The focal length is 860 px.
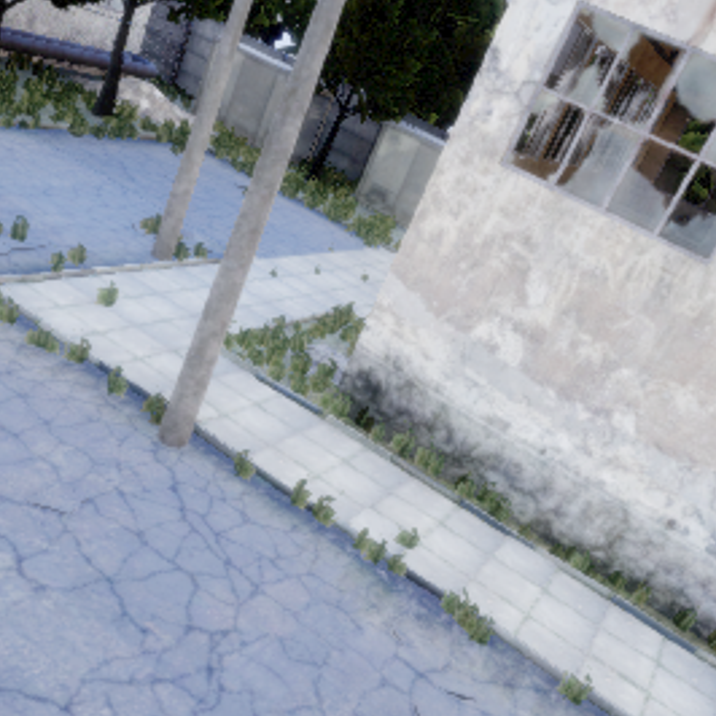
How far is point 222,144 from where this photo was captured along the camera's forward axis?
3503cm

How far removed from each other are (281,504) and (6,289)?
6984 millimetres

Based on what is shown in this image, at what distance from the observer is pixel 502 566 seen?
1401 cm

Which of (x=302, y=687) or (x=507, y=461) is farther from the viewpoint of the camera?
(x=507, y=461)

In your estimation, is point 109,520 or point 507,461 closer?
point 109,520

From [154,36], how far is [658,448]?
38.1 meters

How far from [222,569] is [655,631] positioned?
767cm

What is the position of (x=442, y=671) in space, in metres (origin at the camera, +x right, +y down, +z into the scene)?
(1.08, 4.10, 10.86)

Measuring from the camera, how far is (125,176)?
85.7 ft

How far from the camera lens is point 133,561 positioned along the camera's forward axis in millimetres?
10305

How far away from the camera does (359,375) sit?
16.6m

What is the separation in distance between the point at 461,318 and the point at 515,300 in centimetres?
102

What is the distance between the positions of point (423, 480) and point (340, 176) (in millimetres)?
26386

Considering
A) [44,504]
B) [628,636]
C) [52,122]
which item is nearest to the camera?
[44,504]

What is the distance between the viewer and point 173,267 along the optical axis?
810 inches

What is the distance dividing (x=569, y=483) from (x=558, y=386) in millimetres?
1731

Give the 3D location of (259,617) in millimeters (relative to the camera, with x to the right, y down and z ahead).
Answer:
(-1229, 3246, 10324)

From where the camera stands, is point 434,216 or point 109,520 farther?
point 434,216

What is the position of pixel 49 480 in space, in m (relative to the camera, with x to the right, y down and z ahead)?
(-4.10, 1.66, 11.09)

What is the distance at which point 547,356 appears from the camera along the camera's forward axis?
15062mm

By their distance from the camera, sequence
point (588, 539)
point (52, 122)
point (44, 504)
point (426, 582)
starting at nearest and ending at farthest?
1. point (44, 504)
2. point (426, 582)
3. point (588, 539)
4. point (52, 122)

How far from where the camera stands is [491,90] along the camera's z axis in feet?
48.8

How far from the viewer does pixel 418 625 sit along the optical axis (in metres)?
11.6
